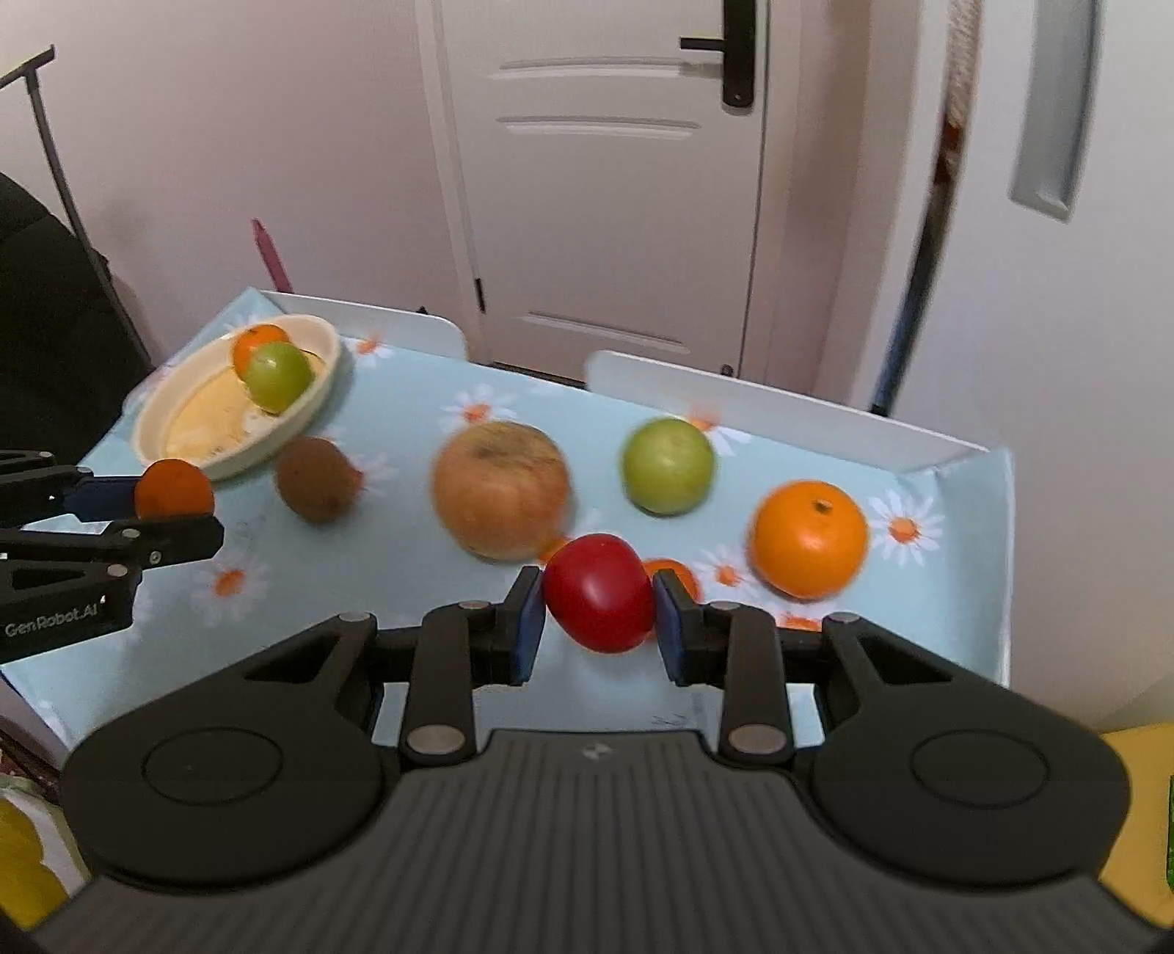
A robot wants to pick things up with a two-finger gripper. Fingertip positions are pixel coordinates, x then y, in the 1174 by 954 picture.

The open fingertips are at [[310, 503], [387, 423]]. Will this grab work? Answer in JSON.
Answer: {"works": false, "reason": "finger_hits_object"}

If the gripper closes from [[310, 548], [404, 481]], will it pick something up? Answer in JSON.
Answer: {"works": false, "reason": "slips"}

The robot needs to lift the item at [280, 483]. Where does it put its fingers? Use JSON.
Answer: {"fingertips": [[277, 521], [368, 465]]}

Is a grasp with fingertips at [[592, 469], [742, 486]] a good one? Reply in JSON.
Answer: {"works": true}

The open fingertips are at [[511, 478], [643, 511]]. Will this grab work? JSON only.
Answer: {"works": false, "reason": "finger_hits_object"}

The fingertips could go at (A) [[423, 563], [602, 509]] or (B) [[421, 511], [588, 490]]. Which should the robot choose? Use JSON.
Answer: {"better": "B", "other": "slips"}

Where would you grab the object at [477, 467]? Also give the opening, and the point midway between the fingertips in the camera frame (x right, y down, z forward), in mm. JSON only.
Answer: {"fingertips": [[418, 519], [588, 474]], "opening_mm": 90, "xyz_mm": [-46, 21, 274]}

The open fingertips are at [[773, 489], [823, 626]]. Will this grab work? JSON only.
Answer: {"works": true}

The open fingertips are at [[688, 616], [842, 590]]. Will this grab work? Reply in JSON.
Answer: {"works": false, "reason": "finger_hits_object"}

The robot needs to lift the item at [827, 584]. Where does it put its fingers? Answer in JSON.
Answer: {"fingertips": [[732, 520], [876, 582]]}

